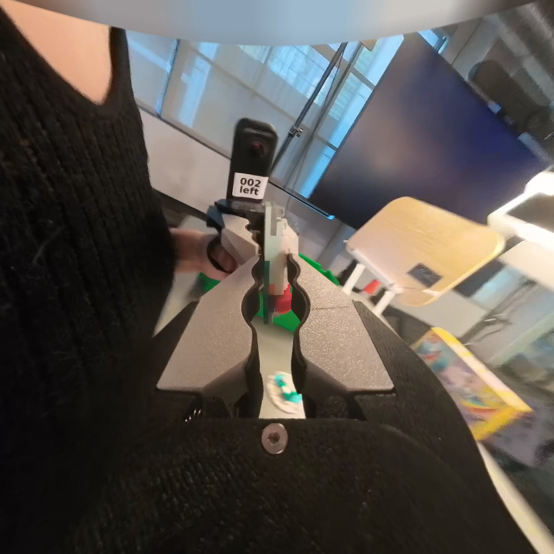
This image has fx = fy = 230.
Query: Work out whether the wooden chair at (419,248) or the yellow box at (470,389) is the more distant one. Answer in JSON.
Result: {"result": "wooden chair"}
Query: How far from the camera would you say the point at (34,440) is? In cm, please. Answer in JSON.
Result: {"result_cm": 8.3}
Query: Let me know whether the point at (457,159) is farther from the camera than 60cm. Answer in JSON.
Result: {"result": true}
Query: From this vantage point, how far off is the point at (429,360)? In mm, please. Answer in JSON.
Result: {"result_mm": 525}
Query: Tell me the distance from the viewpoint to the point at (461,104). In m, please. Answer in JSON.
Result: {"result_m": 1.325}
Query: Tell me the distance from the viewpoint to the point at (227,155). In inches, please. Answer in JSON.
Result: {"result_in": 105.5}
